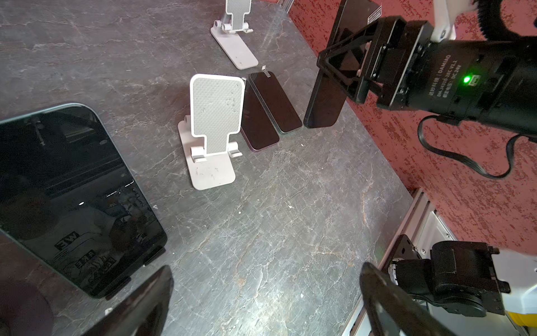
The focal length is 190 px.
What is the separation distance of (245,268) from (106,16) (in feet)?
1.450

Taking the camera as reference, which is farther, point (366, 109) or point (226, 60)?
point (366, 109)

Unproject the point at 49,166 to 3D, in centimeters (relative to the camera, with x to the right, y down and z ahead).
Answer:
(-13.6, 0.0, 11.8)

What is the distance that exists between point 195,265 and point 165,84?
27.1 centimetres

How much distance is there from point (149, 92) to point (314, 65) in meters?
0.468

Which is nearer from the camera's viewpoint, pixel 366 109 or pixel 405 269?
pixel 405 269

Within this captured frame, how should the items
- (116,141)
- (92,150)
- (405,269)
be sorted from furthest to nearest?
1. (405,269)
2. (116,141)
3. (92,150)

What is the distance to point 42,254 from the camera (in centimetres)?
12.7

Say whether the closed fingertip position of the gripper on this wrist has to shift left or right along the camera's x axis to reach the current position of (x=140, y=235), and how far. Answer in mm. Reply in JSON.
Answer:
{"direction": "left", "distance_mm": 118}

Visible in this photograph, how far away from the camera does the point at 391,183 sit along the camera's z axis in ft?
1.693

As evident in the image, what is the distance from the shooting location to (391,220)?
17.73 inches

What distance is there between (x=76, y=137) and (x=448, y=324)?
660mm

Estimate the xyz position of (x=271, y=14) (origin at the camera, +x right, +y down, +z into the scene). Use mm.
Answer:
(18, -434, 577)

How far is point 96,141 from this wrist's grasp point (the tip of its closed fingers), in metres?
0.143

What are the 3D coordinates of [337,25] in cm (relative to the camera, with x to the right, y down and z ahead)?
(7.8, -14.5, 20.8)

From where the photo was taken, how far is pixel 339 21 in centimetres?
20.6

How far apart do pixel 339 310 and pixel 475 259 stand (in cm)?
20.8

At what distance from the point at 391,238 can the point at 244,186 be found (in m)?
0.364

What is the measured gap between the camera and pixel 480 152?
0.457m

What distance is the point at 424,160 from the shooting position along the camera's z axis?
1.794 ft

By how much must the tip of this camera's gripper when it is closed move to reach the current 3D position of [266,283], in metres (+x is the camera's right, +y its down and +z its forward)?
(0.000, 0.105, 0.170)

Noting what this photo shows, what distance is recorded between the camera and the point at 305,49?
0.588 metres

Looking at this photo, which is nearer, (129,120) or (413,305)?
(413,305)

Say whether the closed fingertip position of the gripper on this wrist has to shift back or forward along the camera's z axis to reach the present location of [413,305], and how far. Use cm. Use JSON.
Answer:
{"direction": "back", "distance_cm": 2.8}

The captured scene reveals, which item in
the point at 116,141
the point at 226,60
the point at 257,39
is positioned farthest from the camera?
the point at 257,39

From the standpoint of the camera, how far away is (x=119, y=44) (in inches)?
12.09

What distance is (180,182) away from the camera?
26.7 cm
